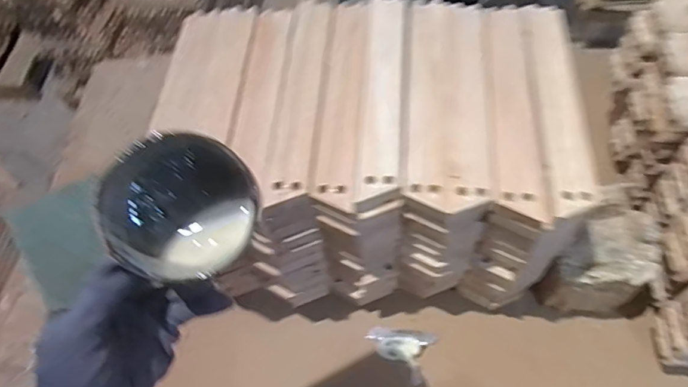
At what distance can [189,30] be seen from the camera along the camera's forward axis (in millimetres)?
602

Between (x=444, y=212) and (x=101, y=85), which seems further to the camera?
(x=101, y=85)

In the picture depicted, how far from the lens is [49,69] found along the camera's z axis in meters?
2.150

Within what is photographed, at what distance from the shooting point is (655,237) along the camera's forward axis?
538mm

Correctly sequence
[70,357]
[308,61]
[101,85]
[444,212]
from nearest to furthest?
[70,357] < [444,212] < [308,61] < [101,85]

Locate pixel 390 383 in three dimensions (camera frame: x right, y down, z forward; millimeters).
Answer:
(63, 256, 625)

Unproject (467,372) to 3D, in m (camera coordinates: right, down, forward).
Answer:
(0.170, 0.246, 0.625)

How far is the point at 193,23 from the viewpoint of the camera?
61.0cm

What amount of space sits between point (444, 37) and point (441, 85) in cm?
7.8

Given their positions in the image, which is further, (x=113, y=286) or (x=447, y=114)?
(x=447, y=114)

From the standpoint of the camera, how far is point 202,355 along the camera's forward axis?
2.270 feet

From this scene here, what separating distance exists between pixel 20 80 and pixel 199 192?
234.7 centimetres

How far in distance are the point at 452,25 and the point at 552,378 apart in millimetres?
481

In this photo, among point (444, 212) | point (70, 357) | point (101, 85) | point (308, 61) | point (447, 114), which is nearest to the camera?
point (70, 357)

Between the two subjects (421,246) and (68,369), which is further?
(421,246)

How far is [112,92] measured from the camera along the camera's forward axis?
1036 millimetres

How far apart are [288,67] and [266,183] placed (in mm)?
155

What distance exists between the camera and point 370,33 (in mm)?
578

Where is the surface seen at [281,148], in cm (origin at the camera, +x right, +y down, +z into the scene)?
(-6.3, -4.6, 49.7)

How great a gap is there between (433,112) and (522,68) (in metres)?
0.116

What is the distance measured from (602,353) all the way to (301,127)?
0.507 m

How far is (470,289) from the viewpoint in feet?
2.103

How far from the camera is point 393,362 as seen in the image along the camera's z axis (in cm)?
63.0
